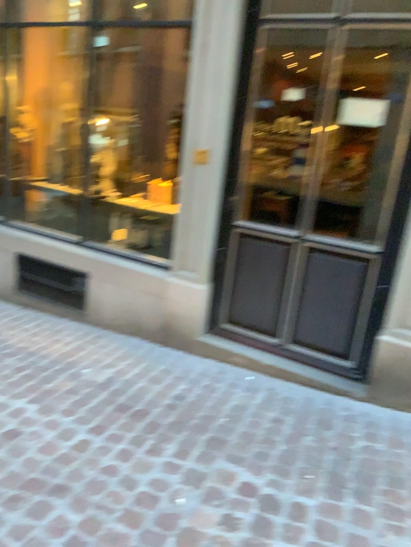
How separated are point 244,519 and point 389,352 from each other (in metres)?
1.18

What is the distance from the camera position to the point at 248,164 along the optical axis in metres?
2.64

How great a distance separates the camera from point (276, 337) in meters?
2.78

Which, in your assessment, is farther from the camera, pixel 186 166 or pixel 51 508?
pixel 186 166

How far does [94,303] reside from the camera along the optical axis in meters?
3.29

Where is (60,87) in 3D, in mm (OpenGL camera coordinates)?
(-1387, 1727, -4375)

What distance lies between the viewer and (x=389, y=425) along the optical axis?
2211mm

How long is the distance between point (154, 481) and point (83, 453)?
0.35m

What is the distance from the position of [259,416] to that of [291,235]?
1013 mm

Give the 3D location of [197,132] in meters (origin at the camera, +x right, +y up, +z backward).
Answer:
(-0.05, 0.79, -2.66)

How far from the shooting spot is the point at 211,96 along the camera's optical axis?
2.58 m

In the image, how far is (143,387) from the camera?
8.17 ft

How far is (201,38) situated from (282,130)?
68 cm

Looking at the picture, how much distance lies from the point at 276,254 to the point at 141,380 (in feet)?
3.48

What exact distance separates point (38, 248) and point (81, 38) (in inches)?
84.7

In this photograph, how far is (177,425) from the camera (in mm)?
2148

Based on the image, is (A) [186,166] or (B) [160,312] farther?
(B) [160,312]

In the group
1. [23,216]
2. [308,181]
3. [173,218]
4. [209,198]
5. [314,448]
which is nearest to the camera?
[314,448]

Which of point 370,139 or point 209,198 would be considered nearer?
point 370,139

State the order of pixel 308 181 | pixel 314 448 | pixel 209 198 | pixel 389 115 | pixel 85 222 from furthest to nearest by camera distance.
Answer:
pixel 85 222 > pixel 209 198 > pixel 308 181 > pixel 389 115 > pixel 314 448

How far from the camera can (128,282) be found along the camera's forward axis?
3100 millimetres

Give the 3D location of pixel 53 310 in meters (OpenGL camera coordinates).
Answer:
(-1.14, -0.32, -3.44)

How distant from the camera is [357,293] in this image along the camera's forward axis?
2.50 metres
